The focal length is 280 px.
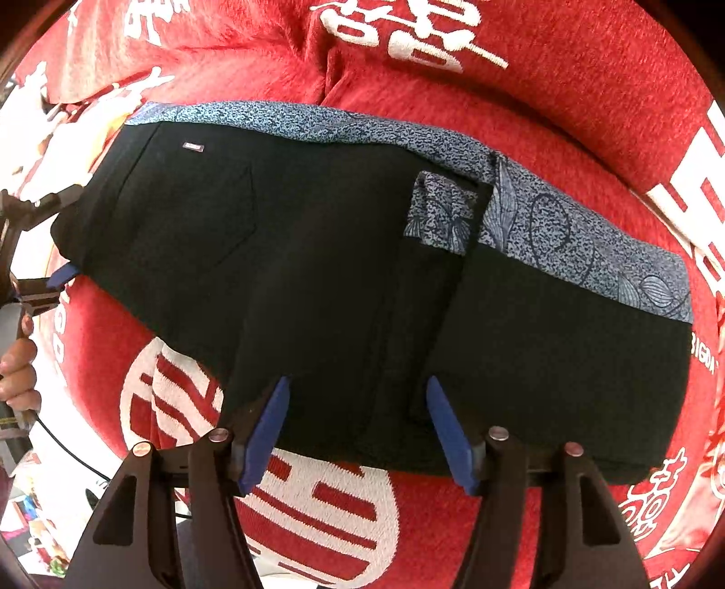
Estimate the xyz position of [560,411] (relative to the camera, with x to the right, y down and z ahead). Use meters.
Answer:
(0.097, 0.050, 0.101)

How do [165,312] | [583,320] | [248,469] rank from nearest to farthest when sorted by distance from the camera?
[248,469], [583,320], [165,312]

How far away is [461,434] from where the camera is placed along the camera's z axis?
0.244ft

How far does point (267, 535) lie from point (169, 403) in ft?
0.400

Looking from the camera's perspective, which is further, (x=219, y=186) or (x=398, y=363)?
(x=219, y=186)

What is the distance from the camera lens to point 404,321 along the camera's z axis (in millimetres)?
122

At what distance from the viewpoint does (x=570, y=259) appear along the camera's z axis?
10.9 centimetres

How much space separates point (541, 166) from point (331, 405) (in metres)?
0.230

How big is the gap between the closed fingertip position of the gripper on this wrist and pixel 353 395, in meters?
0.008

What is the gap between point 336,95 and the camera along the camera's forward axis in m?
0.206

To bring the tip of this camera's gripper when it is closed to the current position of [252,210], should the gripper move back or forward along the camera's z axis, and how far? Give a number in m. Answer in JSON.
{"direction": "forward", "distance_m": 0.029}

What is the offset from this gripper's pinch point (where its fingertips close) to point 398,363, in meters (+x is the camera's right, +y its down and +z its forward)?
(0.017, -0.012, -0.009)

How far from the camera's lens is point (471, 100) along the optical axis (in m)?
0.182

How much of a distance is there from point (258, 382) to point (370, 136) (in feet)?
0.500

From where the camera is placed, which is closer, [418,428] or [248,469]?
[248,469]

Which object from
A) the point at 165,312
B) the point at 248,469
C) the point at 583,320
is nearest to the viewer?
the point at 248,469

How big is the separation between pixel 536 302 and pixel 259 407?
126mm

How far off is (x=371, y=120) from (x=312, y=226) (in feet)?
0.277

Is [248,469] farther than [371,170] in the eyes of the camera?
No

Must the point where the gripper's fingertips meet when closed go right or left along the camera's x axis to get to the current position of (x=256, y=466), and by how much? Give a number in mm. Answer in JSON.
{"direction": "left", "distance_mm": 32}

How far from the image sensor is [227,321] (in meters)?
0.146

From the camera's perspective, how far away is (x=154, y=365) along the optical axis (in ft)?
0.576

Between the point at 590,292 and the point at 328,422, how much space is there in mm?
149

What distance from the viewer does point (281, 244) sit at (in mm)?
146

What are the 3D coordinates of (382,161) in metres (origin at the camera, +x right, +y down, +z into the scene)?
(0.013, -0.080, 0.139)

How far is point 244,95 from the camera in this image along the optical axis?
0.207 m

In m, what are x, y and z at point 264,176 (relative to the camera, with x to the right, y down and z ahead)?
(-0.061, -0.086, 0.160)
